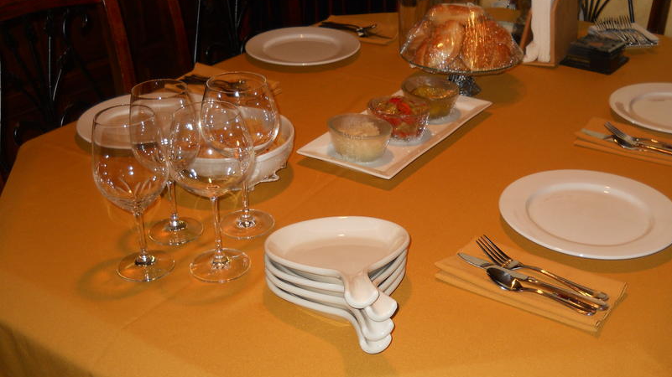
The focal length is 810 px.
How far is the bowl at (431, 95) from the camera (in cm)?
156.2
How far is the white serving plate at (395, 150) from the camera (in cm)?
148.9
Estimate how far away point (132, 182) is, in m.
0.993
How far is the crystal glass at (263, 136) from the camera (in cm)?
114.5
